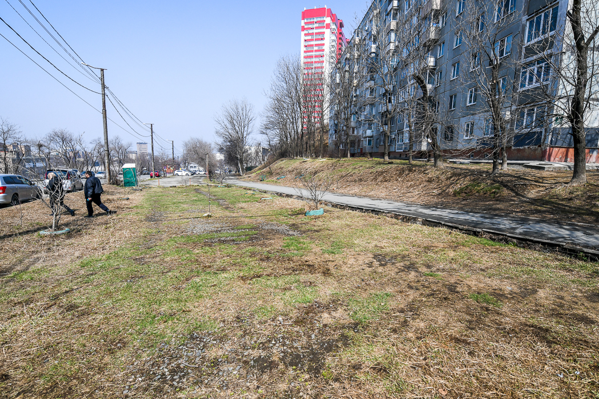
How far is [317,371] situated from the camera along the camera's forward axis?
238 cm

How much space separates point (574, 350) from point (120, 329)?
4581 mm

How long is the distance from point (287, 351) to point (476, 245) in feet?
17.2

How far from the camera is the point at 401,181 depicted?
57.4 feet

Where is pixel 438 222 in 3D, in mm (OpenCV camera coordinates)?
(3981, 677, 7687)

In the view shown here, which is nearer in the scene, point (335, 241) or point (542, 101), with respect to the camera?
point (335, 241)

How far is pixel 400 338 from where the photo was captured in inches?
109

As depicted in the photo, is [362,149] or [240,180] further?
[362,149]

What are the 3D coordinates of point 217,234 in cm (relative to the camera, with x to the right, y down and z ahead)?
(-224, 98, 758)

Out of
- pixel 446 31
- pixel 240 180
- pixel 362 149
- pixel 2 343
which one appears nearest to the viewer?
pixel 2 343

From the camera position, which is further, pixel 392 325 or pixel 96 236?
pixel 96 236

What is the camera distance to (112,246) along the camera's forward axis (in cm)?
649

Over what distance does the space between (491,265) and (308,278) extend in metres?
3.33

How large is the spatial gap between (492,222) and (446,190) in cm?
642

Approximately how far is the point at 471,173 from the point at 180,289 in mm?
15054

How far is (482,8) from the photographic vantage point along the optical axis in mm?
14028

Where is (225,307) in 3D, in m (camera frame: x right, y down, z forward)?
(-0.94, 1.39, 3.50)

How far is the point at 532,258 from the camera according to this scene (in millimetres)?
5032

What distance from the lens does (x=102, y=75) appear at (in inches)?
926

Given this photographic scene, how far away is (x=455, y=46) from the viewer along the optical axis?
24.6m

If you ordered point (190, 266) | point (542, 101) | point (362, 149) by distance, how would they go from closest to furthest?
point (190, 266), point (542, 101), point (362, 149)

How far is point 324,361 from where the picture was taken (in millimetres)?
2507

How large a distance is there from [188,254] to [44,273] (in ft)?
7.52
